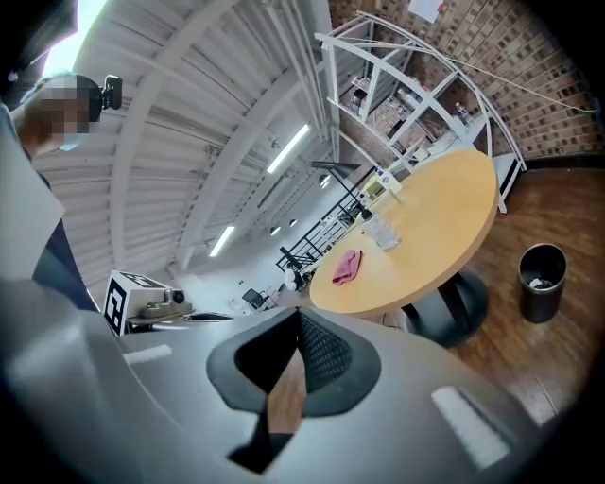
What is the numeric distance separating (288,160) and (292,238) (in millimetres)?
2517

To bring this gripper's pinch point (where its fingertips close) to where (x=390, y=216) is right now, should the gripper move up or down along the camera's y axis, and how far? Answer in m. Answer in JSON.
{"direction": "up", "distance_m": 0.140}

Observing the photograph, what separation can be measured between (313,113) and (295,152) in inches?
45.33

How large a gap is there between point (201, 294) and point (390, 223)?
14.218ft

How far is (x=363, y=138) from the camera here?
2675 mm

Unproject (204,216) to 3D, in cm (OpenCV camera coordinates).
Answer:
(-179.0, -38.7, 238.1)

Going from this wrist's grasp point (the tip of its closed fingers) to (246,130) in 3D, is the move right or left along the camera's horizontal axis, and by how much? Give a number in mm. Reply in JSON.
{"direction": "left", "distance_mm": 788}

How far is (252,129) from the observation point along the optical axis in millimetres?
1729

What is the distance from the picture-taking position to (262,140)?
2387 millimetres

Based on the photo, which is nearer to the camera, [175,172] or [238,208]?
[175,172]

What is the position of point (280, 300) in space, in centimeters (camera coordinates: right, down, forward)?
(-60.3, 190.6, 411.8)

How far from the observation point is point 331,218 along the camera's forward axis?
3105 mm

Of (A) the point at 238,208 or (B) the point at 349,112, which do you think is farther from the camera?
(A) the point at 238,208

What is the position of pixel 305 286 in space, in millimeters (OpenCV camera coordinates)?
(138, 1203, 3367)

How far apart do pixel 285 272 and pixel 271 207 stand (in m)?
2.47

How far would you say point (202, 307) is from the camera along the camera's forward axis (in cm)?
303.2

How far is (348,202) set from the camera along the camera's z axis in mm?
4032

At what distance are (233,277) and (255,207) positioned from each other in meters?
2.35

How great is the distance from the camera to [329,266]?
733mm

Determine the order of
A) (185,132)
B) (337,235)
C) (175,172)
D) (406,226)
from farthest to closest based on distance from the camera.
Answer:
(337,235) > (175,172) > (185,132) > (406,226)

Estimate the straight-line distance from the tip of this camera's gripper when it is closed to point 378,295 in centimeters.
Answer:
24.7

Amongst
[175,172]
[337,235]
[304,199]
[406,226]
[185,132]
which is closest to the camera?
[406,226]

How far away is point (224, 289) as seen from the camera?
3.80 m

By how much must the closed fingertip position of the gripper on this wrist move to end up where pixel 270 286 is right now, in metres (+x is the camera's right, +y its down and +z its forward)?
(-0.961, 1.580, 4.423)

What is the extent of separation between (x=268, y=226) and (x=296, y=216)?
1085 millimetres

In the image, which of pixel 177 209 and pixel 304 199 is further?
pixel 304 199

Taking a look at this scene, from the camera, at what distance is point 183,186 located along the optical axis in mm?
1867
